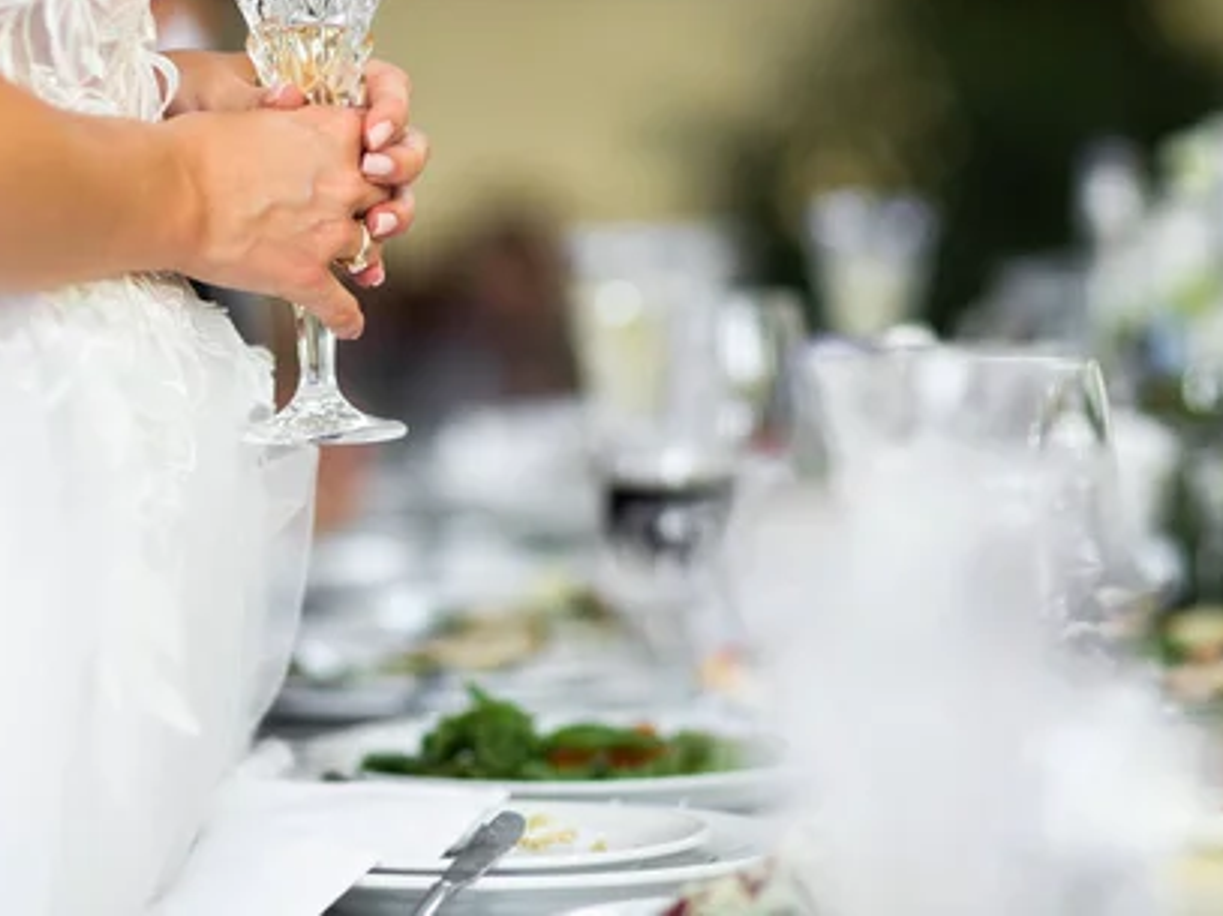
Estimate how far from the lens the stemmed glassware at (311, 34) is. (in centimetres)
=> 167.5 cm
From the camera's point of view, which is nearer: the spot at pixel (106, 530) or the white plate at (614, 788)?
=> the spot at pixel (106, 530)
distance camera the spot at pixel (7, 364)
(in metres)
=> 1.534 m
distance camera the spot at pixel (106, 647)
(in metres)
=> 1.521 m
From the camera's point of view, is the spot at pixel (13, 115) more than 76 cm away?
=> yes
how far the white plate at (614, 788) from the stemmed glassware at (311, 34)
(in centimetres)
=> 38.9 cm
